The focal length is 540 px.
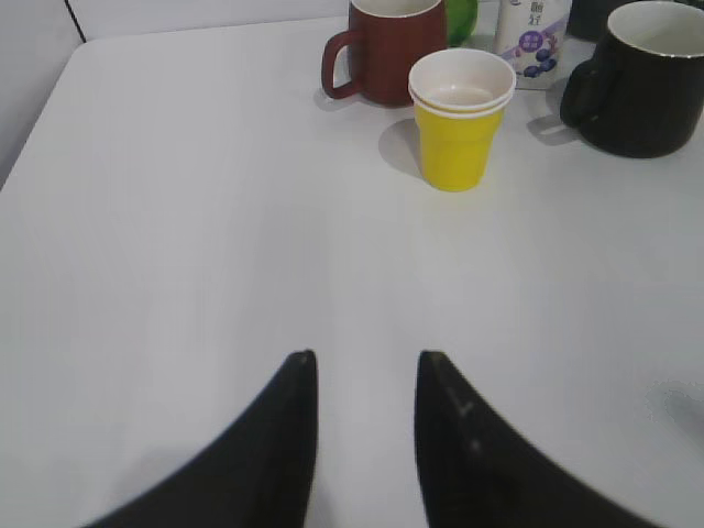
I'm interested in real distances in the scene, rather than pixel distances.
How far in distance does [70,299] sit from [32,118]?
28.6cm

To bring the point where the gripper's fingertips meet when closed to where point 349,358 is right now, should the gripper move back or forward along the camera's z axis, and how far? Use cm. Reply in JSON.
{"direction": "forward", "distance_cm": 20.3}

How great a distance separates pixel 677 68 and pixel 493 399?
0.827 ft

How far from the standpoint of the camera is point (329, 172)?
1.434 ft

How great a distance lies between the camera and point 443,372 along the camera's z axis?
10.6cm

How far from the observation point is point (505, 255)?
1.206ft

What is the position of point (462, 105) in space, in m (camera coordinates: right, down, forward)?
(0.080, -0.101, 0.390)

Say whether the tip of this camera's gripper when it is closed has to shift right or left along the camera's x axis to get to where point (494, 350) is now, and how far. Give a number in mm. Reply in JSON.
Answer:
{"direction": "right", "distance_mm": 81}

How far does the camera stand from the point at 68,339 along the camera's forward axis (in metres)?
0.346

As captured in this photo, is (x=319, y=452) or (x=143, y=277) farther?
(x=143, y=277)

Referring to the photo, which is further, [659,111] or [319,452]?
[659,111]

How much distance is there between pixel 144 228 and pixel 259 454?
362 millimetres

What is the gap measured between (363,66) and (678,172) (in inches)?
10.28

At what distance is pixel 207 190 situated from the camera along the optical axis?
1.415 feet

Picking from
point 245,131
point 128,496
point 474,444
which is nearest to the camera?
point 474,444

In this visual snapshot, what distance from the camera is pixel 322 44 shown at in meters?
0.572

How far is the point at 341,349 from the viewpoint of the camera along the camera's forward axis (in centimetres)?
32.7

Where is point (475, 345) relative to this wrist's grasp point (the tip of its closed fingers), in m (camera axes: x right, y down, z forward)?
(0.071, 0.024, 0.203)

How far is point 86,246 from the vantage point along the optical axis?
39.9cm

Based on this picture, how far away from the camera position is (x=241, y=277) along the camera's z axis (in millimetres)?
370

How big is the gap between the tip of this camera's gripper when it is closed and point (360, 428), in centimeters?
18.6

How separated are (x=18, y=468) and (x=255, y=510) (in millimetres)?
298

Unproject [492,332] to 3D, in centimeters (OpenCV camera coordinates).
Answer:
(8.5, 5.3, 32.9)

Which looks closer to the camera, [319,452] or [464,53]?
[319,452]

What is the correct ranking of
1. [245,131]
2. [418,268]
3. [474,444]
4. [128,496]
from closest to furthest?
[474,444] → [128,496] → [418,268] → [245,131]

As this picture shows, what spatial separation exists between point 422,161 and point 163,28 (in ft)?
1.230

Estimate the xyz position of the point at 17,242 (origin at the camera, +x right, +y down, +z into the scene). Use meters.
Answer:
(-0.249, -0.003, 0.406)
